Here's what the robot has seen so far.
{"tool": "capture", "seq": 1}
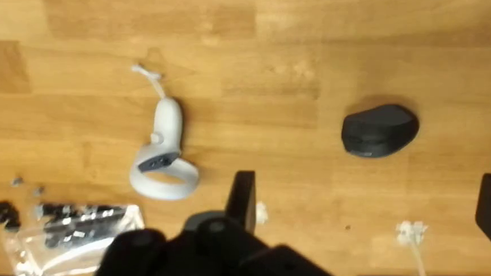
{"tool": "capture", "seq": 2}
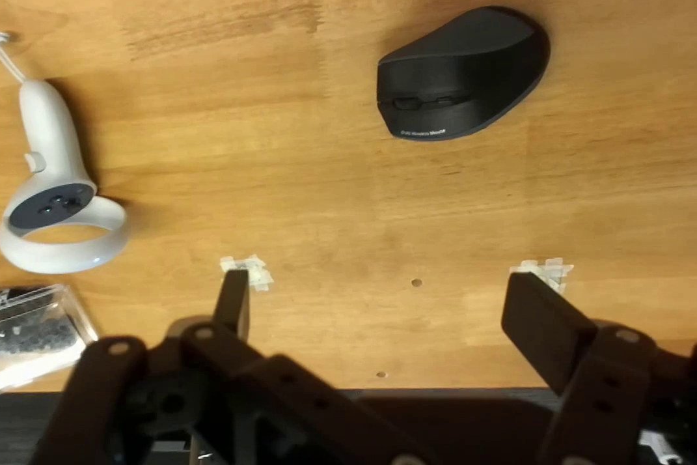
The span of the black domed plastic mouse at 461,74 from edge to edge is 0.068 m.
